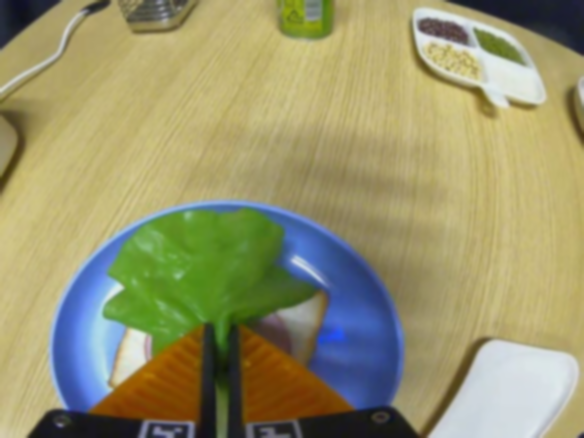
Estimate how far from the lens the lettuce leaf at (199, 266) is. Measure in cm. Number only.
16.4
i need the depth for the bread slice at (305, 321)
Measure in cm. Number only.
18.3
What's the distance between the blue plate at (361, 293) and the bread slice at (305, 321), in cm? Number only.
3.6
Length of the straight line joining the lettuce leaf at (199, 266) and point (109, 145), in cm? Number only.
18.5
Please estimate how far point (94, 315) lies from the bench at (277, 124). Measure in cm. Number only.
21.9
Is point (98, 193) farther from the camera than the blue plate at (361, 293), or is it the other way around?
point (98, 193)
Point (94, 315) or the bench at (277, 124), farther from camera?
bench at (277, 124)
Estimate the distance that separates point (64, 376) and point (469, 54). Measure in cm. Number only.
48.4
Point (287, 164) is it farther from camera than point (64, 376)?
Yes
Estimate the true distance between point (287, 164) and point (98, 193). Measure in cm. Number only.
15.5
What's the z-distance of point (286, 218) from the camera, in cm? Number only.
20.1
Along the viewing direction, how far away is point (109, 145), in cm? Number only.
26.8
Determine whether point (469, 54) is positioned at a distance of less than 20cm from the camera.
No
